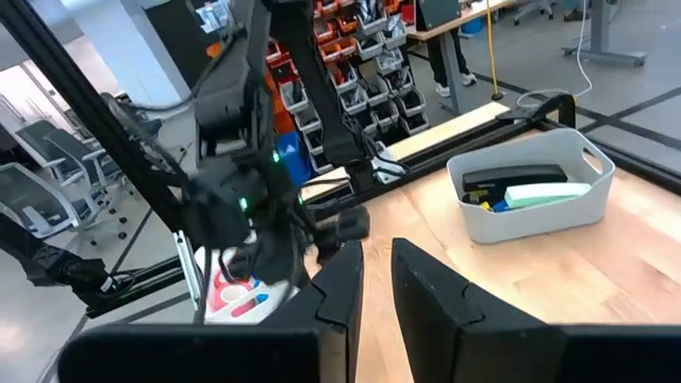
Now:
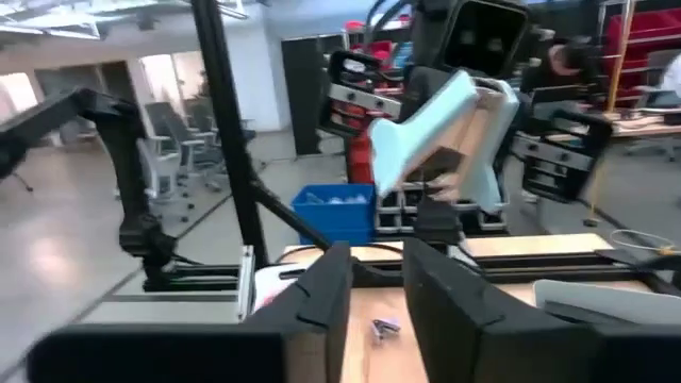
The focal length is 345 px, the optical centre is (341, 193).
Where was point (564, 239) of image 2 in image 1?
[471, 116]
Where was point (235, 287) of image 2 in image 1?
[183, 277]
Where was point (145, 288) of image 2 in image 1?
[90, 315]
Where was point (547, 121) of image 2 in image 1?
moved
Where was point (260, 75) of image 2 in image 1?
[137, 56]
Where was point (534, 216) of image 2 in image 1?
[451, 107]
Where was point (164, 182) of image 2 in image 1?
[80, 207]
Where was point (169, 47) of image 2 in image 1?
[12, 55]
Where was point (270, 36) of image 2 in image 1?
[129, 6]
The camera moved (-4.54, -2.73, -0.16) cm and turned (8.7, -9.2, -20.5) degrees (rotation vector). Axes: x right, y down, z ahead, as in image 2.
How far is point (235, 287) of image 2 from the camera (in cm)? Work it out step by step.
Match in image 1: (183, 277)
Lens distortion: small
With the camera's turn undone = (183, 277) rotated by (-8.7, 9.2, 20.5) degrees = (213, 276)
Shift in x = 213 - 235 = -22 px
Pixels from centre = 213 - 341 = -128 px
Depth = (focal length · move right - pixels from centre · move ahead) / shift = (345 · (-4.54) - (-128) · (-0.16)) / (-22) = (-1566.3 - 20.48) / (-22) = -1586.78 / (-22) = 72.1 cm
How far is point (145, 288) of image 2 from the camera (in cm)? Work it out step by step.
Match in image 1: (90, 315)
Lens distortion: small
With the camera's turn undone = (90, 315) rotated by (-8.7, 9.2, 20.5) degrees = (124, 277)
Shift in x = 124 - 145 = -21 px
Pixels from centre = 124 - 341 = -217 px
Depth = (focal length · move right - pixels from centre · move ahead) / shift = (345 · (-4.54) - (-217) · (-0.16)) / (-21) = (-1566.3 - 34.72) / (-21) = -1601.02 / (-21) = 76.2 cm
